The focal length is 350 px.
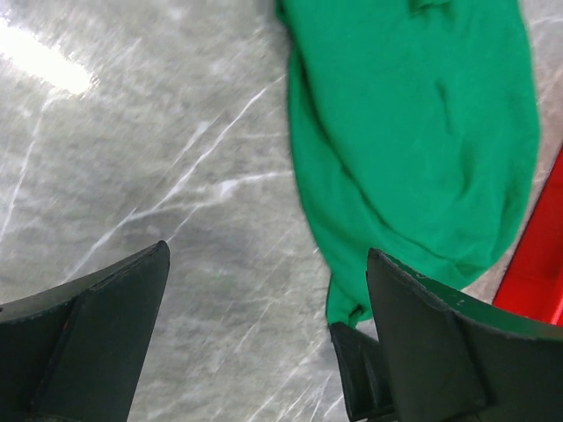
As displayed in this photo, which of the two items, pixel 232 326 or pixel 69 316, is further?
pixel 232 326

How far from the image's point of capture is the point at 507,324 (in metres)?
0.071

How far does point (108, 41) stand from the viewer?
0.184 m

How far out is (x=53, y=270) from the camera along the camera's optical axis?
193mm

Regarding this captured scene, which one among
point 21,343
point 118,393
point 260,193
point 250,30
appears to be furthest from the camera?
point 260,193

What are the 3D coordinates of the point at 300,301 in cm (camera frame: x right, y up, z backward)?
(1.7, -7.6, -29.7)

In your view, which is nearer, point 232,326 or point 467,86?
point 232,326

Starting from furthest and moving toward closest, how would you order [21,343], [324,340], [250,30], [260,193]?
[324,340]
[260,193]
[250,30]
[21,343]

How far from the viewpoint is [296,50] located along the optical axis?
0.240 metres

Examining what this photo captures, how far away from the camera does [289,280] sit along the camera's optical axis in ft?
0.938

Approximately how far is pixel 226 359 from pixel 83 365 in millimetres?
198

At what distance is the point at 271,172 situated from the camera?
10.04 inches

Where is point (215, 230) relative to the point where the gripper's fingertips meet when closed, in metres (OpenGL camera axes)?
(-0.040, 0.005, -0.091)

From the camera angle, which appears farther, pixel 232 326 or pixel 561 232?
pixel 561 232

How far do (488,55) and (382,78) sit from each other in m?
0.153

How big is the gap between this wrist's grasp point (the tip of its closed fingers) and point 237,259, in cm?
11.0

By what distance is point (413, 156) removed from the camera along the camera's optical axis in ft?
1.040

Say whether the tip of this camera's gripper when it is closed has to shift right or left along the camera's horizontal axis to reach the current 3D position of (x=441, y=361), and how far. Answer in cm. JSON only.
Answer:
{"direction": "right", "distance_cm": 4.3}

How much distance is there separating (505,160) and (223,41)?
345 mm

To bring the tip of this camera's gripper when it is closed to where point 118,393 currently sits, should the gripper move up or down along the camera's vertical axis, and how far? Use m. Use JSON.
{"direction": "down", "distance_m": 0.038}

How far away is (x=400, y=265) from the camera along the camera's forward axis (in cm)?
12.2

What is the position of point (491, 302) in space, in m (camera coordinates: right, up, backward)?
(0.307, -0.130, -0.496)

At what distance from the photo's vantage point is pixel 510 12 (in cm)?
34.1

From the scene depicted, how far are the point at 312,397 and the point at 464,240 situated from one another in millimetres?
232

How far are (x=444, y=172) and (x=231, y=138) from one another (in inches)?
9.01

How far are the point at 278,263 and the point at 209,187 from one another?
3.36 inches

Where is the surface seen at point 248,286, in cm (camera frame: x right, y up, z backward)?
(-2.4, -5.6, -26.5)
